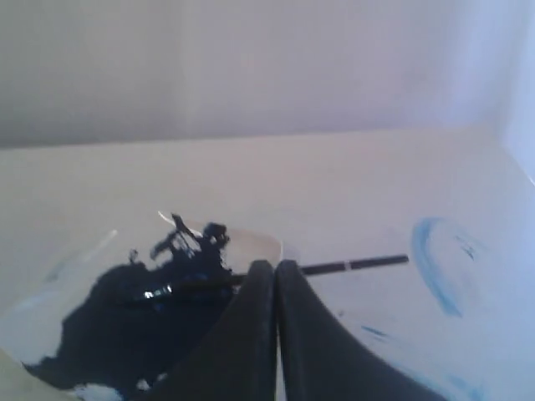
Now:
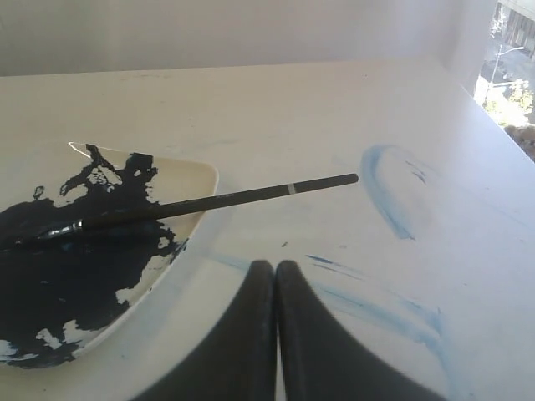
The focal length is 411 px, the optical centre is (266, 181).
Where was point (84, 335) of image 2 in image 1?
hidden
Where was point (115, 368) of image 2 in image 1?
out of view
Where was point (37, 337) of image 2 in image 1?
[137, 386]
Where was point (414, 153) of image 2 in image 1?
[463, 227]
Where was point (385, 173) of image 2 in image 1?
[435, 247]
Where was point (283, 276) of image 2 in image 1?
on the gripper
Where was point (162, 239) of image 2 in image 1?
hidden
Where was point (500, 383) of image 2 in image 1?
out of view
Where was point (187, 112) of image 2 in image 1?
[253, 180]
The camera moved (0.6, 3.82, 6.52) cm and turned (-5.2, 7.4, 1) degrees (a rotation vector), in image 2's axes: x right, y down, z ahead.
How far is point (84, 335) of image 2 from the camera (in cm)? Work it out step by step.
In image 1: hidden, so can't triangulate
Depth: about 28.6 cm
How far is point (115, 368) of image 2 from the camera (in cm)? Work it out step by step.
In image 1: out of view, so can't triangulate
Depth: about 27.0 cm
